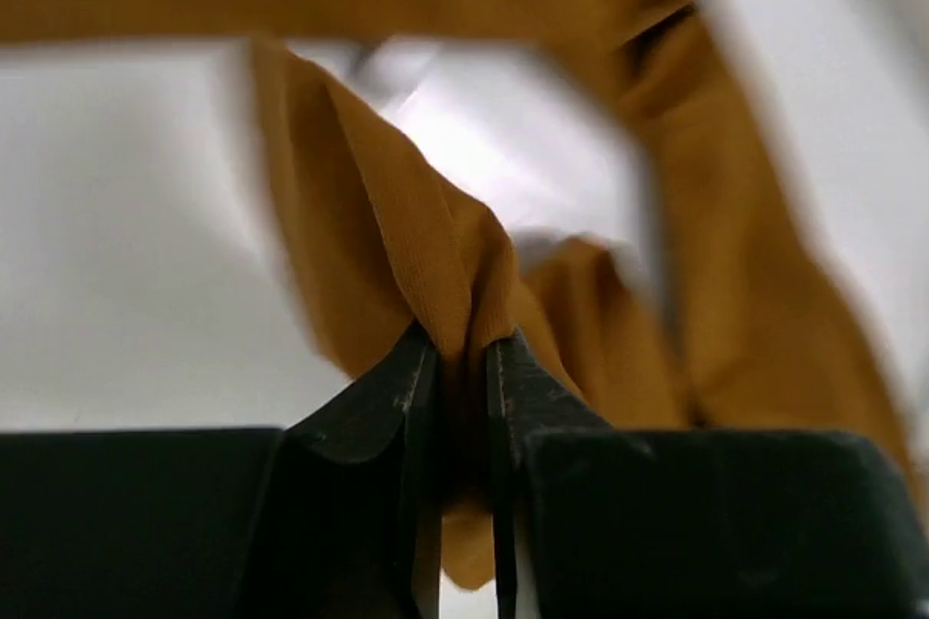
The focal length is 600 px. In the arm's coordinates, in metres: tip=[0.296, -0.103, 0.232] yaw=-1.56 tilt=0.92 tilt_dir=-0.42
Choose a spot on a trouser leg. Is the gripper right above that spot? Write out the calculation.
Trouser leg: pixel (415, 251)
Spot straight below the gripper: (299, 261)
Error right in the image ≈ -0.018 m (measured parallel to the ground, though from here the point appears right of the landing spot)
Error up in the image ≈ 0.019 m
Image right, in the arm's axes = (cos(yaw), sin(yaw)) = (cos(-1.56), sin(-1.56)) = (0.011, -1.000)
Image up, in the arm's axes = (-sin(yaw), cos(yaw)) = (1.000, 0.011)
Move = error right × image right + error up × image up = -0.018 × (0.011, -1.000) + 0.019 × (1.000, 0.011) = (0.019, 0.018) m
Goal = tip + move = (0.296, -0.103) + (0.019, 0.018) = (0.315, -0.085) m
Distance to move = √(0.019² + 0.018²) = 0.026 m
Lined up (within 0.02 m)? 0.026 ≥ 0.02, so no
